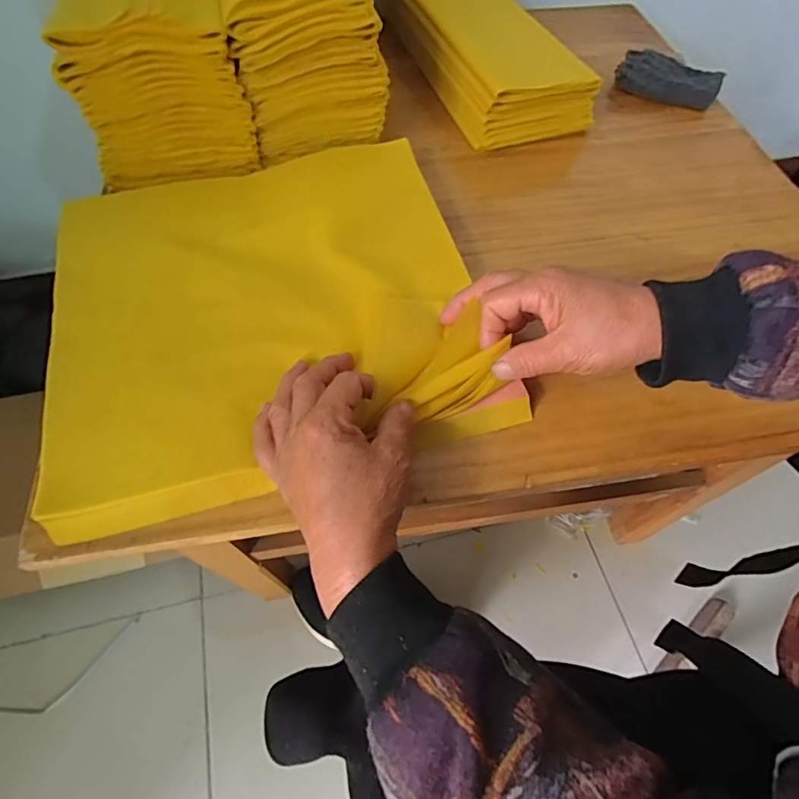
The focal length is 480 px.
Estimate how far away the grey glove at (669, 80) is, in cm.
54.9
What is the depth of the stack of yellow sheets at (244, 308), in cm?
37.9
